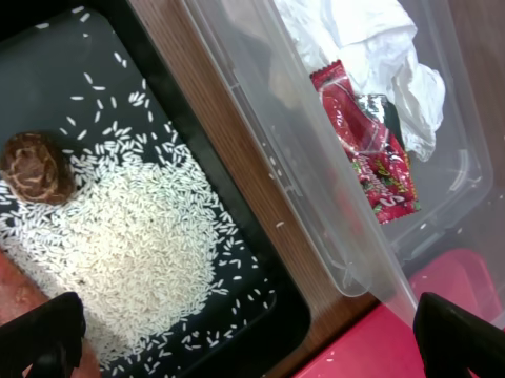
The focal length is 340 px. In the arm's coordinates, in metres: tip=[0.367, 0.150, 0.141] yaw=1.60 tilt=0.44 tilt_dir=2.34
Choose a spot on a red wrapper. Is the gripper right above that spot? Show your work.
Red wrapper: at (376, 153)
Spot straight below the gripper: (178, 204)
Gap right in the picture ≈ 0.131 m
Gap up in the picture ≈ 0.036 m
Picture right, in the arm's axes = (cos(yaw), sin(yaw)) = (cos(1.60), sin(1.60)) = (-0.029, 1.000)
Picture up, in the arm's axes = (-sin(yaw), cos(yaw)) = (-1.000, -0.029)
Move = gap right × picture right + gap up × picture up = 0.131 × (-0.029, 1.000) + 0.036 × (-1.000, -0.029) = (-0.040, 0.130) m
Goal = tip + move = (0.367, 0.150) + (-0.040, 0.130) = (0.327, 0.280) m
Distance to move = √((-0.040)² + 0.130²) = 0.136 m
Lined up (within 0.02 m)? 0.136 ≥ 0.02, so no
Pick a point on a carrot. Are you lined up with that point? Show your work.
Carrot: at (4, 289)
Spot straight below the gripper: (178, 204)
Gap right in the picture ≈ -0.101 m
Gap up in the picture ≈ -0.040 m
Picture right, in the arm's axes = (cos(yaw), sin(yaw)) = (cos(1.60), sin(1.60)) = (-0.029, 1.000)
Picture up, in the arm's axes = (-sin(yaw), cos(yaw)) = (-1.000, -0.029)
Move = gap right × picture right + gap up × picture up = -0.101 × (-0.029, 1.000) + (-0.040) × (-1.000, -0.029) = (0.043, -0.100) m
Goal = tip + move = (0.367, 0.150) + (0.043, -0.100) = (0.410, 0.050) m
Distance to move = √(0.043² + (-0.100)²) = 0.109 m
Lined up (within 0.02 m)? 0.109 ≥ 0.02, so no
